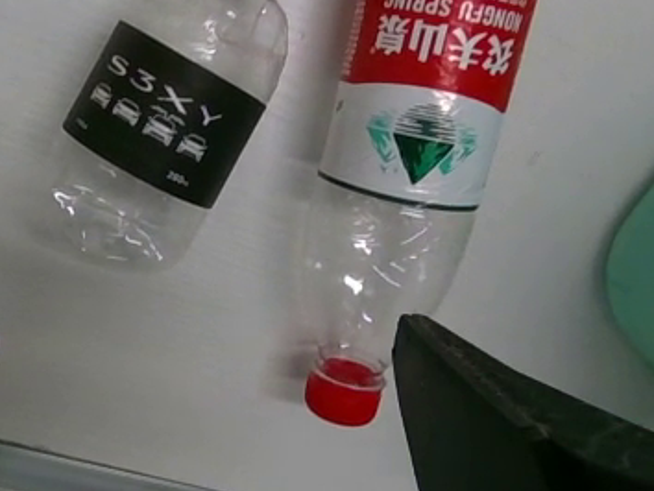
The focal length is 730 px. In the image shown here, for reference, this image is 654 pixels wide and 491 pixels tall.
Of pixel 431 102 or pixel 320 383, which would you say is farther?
pixel 320 383

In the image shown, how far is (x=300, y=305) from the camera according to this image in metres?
0.33

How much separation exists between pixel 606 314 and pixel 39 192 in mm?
278

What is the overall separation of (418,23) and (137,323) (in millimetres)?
167

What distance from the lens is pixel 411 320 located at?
14.5 centimetres

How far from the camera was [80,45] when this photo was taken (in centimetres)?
26.7

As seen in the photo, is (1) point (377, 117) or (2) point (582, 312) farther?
(2) point (582, 312)

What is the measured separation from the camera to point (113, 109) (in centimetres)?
22.8

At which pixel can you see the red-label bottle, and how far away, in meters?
(423, 74), 0.252 meters

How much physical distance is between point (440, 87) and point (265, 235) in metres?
0.10

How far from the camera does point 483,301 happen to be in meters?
0.36

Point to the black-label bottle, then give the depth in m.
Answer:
(183, 102), 0.228 m

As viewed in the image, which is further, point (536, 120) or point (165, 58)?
point (536, 120)

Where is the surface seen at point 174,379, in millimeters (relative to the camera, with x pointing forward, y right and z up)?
(322, -69, -61)

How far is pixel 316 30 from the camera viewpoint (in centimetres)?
29.4

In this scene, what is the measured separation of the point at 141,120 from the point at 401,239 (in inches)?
4.09

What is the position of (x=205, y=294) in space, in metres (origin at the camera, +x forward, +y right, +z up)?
(0.314, -0.053, -0.021)

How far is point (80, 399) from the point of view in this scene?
0.31 m

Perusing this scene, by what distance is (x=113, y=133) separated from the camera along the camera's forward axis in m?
0.23
